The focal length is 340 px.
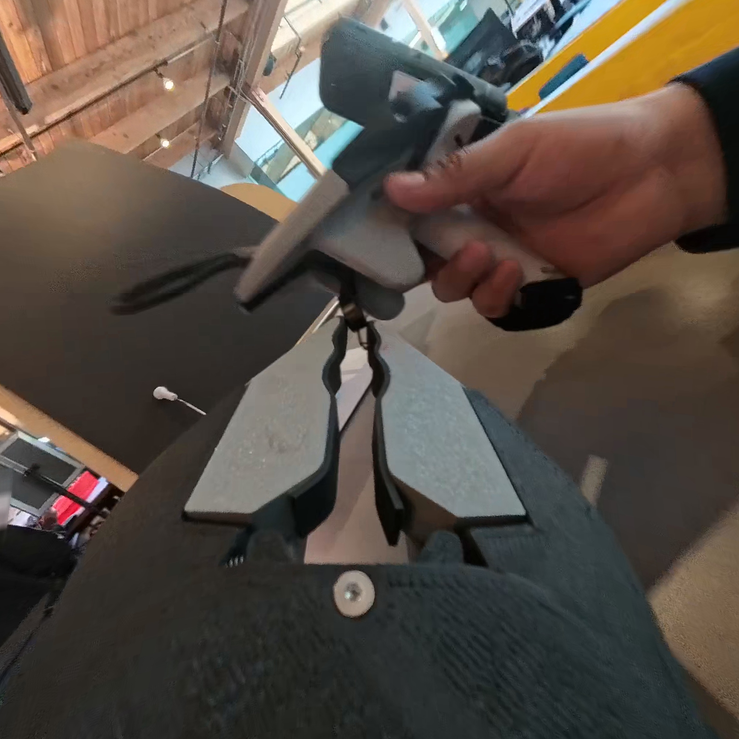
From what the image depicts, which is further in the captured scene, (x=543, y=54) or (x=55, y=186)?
(x=543, y=54)

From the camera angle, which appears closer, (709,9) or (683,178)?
(683,178)

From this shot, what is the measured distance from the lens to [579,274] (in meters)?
0.172

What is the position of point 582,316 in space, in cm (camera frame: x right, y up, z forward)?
(15.0, 3.8, 24.7)

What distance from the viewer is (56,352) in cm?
27.7

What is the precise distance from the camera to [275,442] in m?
0.079

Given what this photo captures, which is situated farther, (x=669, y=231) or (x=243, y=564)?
(x=669, y=231)

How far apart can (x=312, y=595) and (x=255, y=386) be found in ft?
0.186

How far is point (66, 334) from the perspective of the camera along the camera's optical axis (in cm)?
28.6

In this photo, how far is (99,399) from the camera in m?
0.267

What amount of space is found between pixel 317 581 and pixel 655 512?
0.158 m

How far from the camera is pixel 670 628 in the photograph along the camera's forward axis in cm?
12.5

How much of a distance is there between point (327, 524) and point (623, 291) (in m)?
0.277

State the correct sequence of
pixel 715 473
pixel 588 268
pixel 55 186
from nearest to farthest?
1. pixel 715 473
2. pixel 588 268
3. pixel 55 186

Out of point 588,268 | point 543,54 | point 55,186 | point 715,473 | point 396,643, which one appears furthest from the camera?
point 543,54

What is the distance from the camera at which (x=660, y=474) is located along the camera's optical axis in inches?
6.11

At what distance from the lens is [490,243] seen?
16.8 cm

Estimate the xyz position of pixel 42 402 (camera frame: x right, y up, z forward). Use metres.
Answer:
(-0.253, -0.025, 0.258)

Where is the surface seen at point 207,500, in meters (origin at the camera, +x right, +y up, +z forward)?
(-0.031, -0.025, 0.066)

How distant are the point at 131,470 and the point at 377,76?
30.8cm

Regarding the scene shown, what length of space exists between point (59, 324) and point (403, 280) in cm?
32.1

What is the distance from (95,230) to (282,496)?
1.411ft

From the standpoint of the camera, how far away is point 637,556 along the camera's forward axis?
5.62 inches
